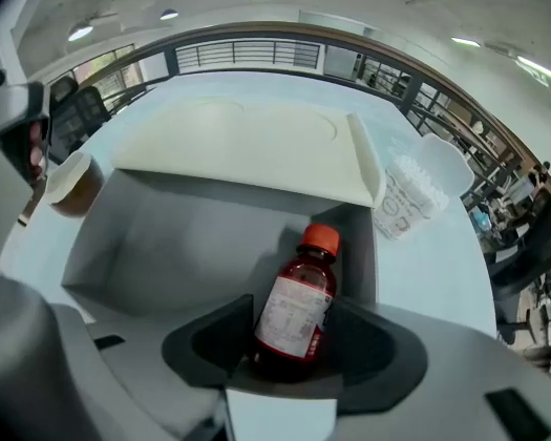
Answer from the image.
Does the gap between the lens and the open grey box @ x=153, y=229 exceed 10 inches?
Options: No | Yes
No
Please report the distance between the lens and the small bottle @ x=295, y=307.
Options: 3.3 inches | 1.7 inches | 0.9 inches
3.3 inches
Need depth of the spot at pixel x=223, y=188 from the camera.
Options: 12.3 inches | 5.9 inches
5.9 inches
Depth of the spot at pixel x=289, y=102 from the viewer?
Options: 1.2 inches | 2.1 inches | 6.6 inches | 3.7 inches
6.6 inches
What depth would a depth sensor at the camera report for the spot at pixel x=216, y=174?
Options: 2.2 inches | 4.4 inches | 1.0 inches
4.4 inches
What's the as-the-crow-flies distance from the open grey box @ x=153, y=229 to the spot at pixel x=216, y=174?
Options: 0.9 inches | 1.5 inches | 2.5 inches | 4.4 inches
4.4 inches
